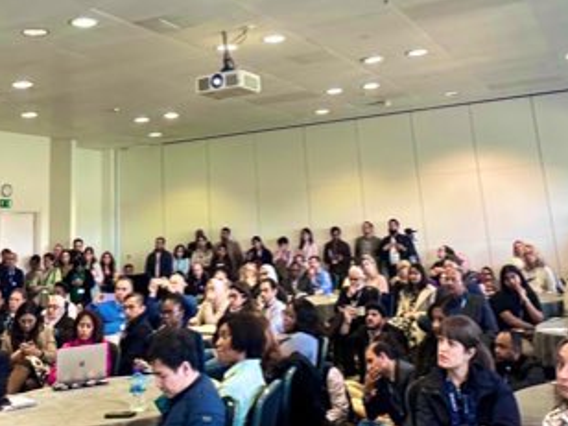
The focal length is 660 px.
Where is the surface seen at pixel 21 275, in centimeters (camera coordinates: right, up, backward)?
(-431, -102, -1090)

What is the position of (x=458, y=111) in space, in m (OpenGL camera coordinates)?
(3.19, 1.86, -11.93)

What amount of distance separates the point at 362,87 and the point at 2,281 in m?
6.18

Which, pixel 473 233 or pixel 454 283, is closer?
pixel 454 283

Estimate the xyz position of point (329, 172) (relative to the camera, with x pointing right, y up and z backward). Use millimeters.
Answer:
(893, 798, -12762)

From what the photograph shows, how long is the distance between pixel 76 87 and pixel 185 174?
5.35 m

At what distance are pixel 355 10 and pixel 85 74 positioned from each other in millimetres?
3577

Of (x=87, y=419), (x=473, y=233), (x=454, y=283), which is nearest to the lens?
(x=87, y=419)

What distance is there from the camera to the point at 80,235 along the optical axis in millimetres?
13198

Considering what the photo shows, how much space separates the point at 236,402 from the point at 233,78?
178 inches

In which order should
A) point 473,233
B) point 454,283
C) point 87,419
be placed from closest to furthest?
1. point 87,419
2. point 454,283
3. point 473,233

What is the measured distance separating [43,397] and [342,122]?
9.48m

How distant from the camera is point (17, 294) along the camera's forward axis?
30.9 feet

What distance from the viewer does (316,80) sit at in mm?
9278

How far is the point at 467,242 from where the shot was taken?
11733 millimetres

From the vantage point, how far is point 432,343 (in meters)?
4.80

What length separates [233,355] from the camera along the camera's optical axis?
378 centimetres

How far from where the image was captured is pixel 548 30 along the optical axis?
7663 millimetres

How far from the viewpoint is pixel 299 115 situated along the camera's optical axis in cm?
1198

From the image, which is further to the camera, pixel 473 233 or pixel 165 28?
pixel 473 233

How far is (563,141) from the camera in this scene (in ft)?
36.7

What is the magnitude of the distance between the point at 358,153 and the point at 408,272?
559 cm

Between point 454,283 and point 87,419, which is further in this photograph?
point 454,283
